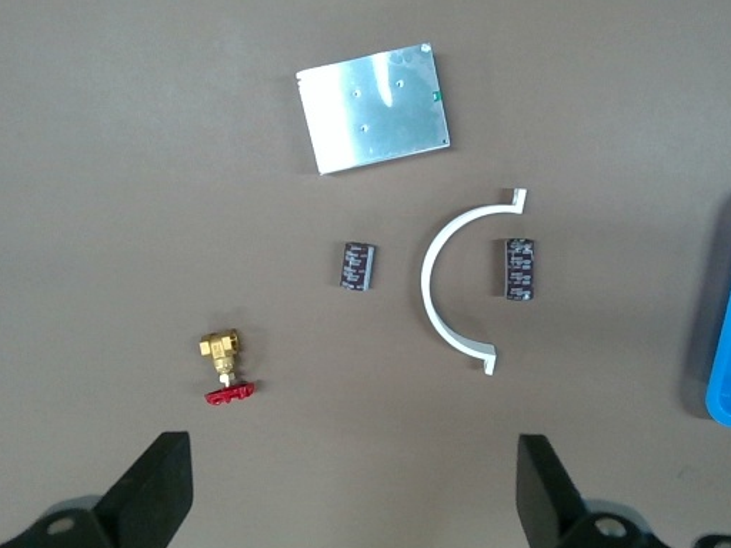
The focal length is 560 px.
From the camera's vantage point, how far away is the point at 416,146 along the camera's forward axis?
1.740ft

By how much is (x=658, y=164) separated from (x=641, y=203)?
0.04 m

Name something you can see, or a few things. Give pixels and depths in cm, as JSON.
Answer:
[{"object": "capacitors", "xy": [357, 264], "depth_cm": 56.7}]

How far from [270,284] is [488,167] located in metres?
0.26

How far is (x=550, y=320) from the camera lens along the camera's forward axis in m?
0.60

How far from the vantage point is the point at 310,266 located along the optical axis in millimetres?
598

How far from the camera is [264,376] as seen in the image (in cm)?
62.5

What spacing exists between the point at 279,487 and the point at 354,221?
0.32 m

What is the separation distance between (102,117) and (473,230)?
0.40 m

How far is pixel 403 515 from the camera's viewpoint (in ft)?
2.15

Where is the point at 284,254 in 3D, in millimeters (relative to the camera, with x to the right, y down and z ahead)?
(-86, -21, 596)

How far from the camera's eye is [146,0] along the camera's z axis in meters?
0.55

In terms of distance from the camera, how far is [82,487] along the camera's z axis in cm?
66.0

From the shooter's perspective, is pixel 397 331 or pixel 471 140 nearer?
pixel 471 140

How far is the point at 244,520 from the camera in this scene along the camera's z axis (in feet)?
2.18

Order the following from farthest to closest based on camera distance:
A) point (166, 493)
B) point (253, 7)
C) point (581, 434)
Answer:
1. point (581, 434)
2. point (253, 7)
3. point (166, 493)

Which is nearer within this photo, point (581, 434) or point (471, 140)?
point (471, 140)

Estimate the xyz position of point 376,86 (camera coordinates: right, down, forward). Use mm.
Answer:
(10, -178, 519)
